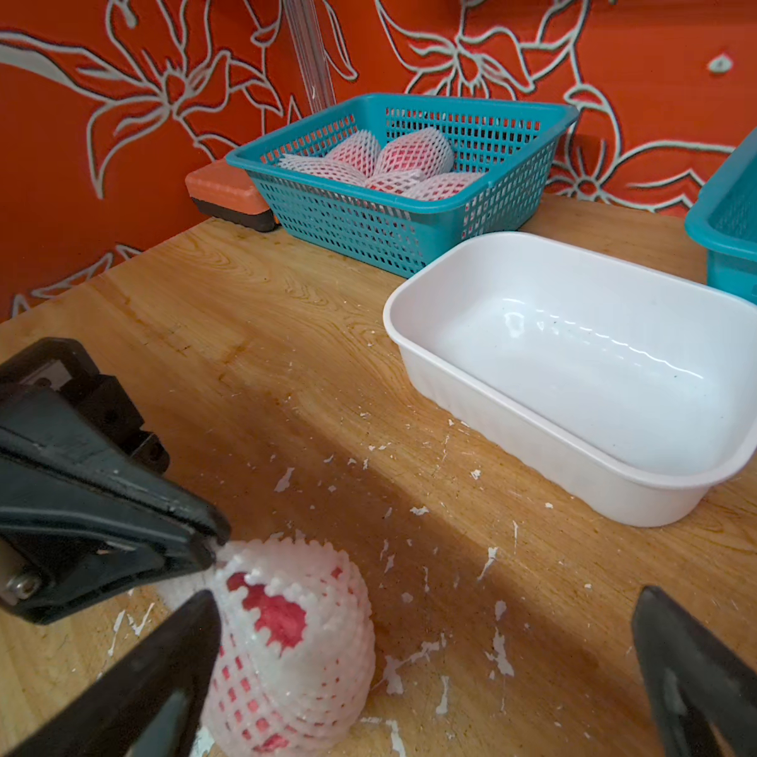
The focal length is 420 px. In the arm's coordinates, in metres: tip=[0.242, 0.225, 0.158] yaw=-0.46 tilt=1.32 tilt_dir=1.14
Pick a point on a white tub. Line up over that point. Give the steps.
White tub: at (620, 371)
Spot straight below the gripper: (468, 750)
Offset right in the image ≈ 0.135 m
Offset up in the image ≈ 0.216 m
Image right, in the arm's axes = (cos(yaw), sin(yaw)) = (cos(-0.46), sin(-0.46)) = (0.896, -0.444)
Image up, in the arm's axes = (-sin(yaw), cos(yaw)) = (0.444, 0.896)
Move = offset right · image right + offset up · image up = 0.135 · (0.896, -0.444) + 0.216 · (0.444, 0.896) = (0.217, 0.134) m
Target = tip + move = (0.242, 0.225) + (0.217, 0.134) = (0.459, 0.359) m
Length of the move = √(0.217² + 0.134²) = 0.255 m
Lined up before the move (within 0.02 m)? 0.255 ≥ 0.02, so no
